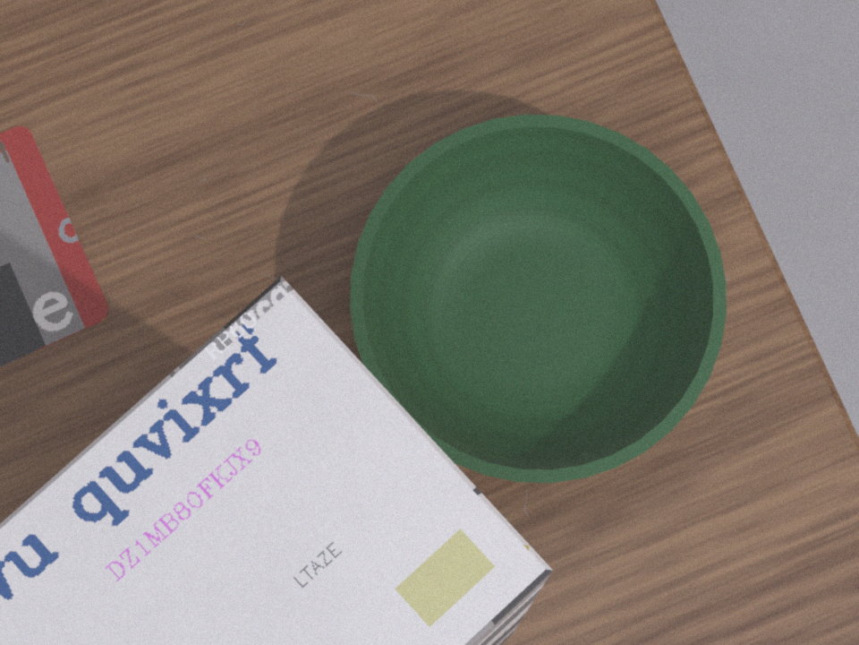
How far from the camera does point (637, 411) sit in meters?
0.501

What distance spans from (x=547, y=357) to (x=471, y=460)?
1.65 inches

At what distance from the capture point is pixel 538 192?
0.517 meters

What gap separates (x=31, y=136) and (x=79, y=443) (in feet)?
0.255

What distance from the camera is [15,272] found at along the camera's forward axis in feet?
1.716

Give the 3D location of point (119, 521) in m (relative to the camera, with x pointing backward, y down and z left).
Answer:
(-0.328, 0.030, 0.047)

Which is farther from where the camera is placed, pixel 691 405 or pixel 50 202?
pixel 50 202

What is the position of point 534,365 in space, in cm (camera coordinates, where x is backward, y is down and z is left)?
(-51.5, 1.0, -2.5)

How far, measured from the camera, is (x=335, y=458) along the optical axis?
330 mm

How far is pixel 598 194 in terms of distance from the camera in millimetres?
514

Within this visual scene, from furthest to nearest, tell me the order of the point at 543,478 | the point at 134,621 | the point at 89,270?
the point at 89,270 → the point at 543,478 → the point at 134,621

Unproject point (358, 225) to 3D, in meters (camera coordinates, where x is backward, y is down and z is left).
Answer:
(-0.526, -0.024, 0.017)

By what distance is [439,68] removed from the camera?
1.751 ft

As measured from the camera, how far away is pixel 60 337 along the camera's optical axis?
0.520m

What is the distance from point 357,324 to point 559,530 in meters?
0.071

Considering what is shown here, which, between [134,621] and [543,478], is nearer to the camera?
[134,621]

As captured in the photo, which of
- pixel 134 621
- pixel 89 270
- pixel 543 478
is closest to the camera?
pixel 134 621

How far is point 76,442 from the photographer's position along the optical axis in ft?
1.691

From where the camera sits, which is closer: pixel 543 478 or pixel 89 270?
pixel 543 478

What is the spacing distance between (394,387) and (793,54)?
0.990 m

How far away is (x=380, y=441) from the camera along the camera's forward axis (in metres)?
0.330

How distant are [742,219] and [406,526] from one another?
0.221m

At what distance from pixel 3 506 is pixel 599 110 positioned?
0.174 m
